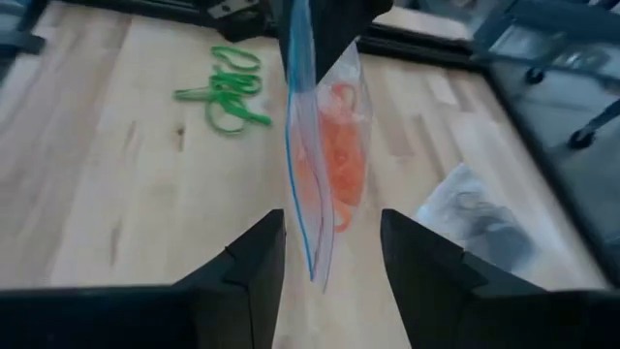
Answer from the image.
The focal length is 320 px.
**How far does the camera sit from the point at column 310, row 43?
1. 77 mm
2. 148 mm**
2.

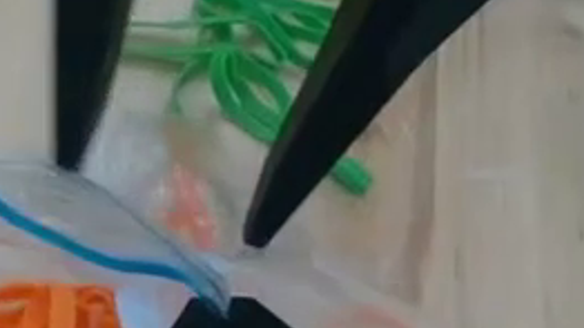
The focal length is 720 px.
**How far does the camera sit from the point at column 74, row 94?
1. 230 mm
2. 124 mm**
2.

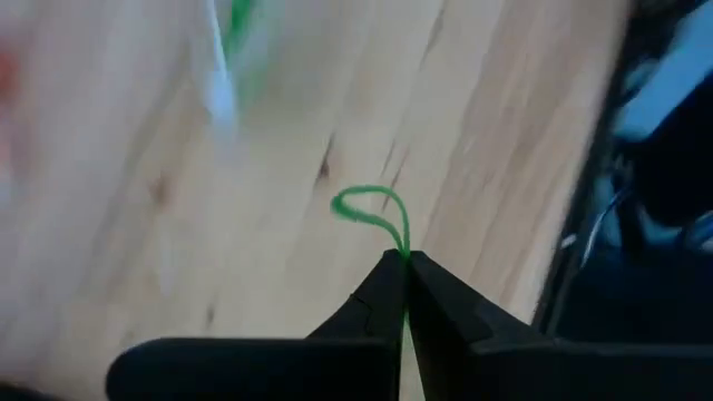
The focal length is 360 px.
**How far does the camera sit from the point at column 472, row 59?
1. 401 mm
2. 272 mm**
2.

